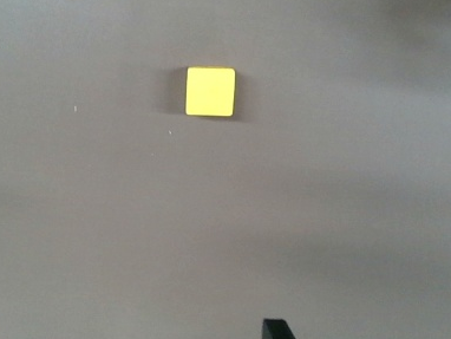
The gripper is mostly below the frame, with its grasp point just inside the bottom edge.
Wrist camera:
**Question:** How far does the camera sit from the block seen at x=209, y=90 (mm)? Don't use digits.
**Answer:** four hundred seventy-six millimetres

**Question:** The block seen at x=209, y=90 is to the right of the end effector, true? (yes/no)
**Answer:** yes

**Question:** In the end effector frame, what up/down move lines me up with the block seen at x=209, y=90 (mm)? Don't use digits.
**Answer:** up ninety-nine millimetres

